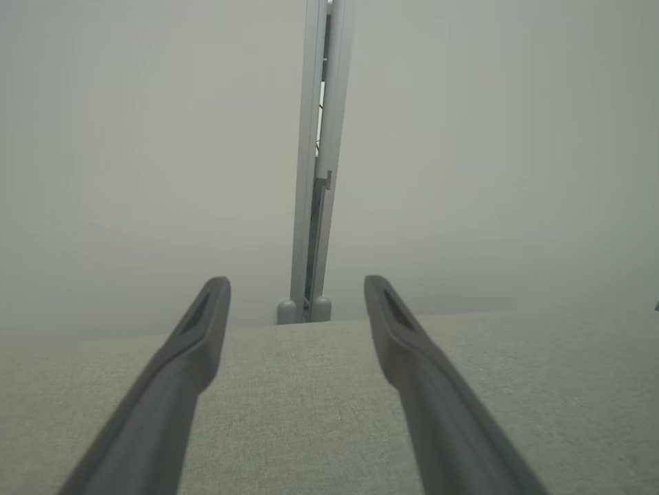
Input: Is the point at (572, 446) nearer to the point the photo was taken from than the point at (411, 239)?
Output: yes
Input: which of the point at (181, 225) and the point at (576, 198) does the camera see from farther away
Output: the point at (576, 198)
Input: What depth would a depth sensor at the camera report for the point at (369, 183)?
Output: 0.662 meters
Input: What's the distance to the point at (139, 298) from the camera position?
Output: 0.622 meters
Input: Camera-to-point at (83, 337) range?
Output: 0.621 meters
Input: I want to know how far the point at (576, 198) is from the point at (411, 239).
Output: 0.390 meters
